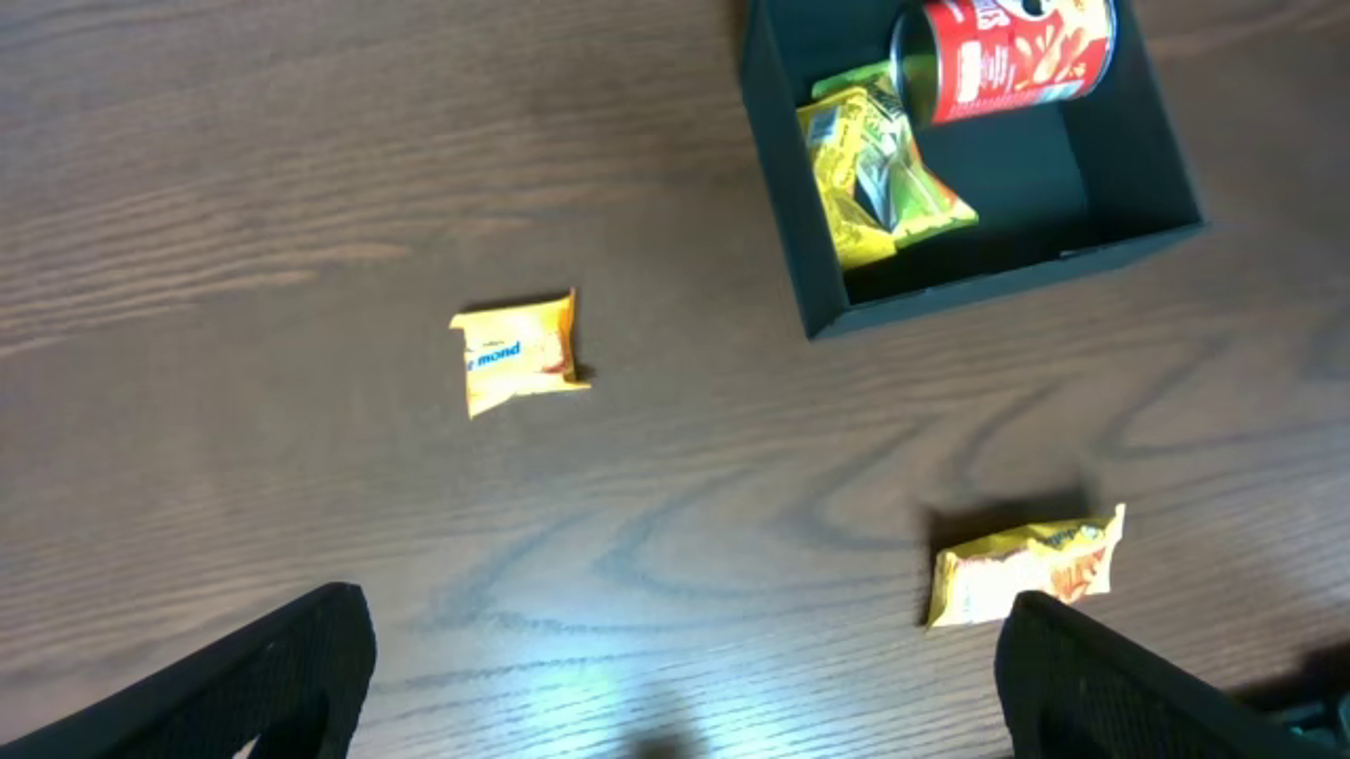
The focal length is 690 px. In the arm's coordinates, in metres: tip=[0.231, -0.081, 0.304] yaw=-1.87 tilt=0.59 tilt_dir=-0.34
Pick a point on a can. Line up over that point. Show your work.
Can: pixel (992, 55)
Where the gripper would land: (664, 510)
Error right in the image ≈ 0.175 m
Error up in the image ≈ 0.247 m
Image right, in the arm's axes = (cos(yaw), sin(yaw)) = (cos(-1.87), sin(-1.87)) = (-0.295, -0.956)
Image up, in the arm's axes = (-sin(yaw), cos(yaw)) = (0.956, -0.295)
Move = error right · image right + error up · image up = 0.175 · (-0.295, -0.956) + 0.247 · (0.956, -0.295) = (0.185, -0.240) m
New position = tip + move = (0.231, -0.081) + (0.185, -0.240) = (0.416, -0.321) m
Length of the move = √(0.185² + (-0.240)²) = 0.303 m
Lined up before the move (within 0.02 m)? 0.303 ≥ 0.02, so no
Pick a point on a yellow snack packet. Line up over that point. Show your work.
Yellow snack packet: pixel (517, 338)
Where the gripper would land: (664, 510)
Error right in the image ≈ -0.084 m
Error up in the image ≈ 0.096 m
Image right, in the arm's axes = (cos(yaw), sin(yaw)) = (cos(-1.87), sin(-1.87)) = (-0.295, -0.956)
Image up, in the arm's axes = (-sin(yaw), cos(yaw)) = (0.956, -0.295)
Move = error right · image right + error up · image up = -0.084 · (-0.295, -0.956) + 0.096 · (0.956, -0.295) = (0.117, 0.052) m
New position = tip + move = (0.231, -0.081) + (0.117, 0.052) = (0.348, -0.029) m
Length of the move = √(0.117² + 0.052²) = 0.128 m
Lined up before the move (within 0.02 m)? 0.128 ≥ 0.02, so no
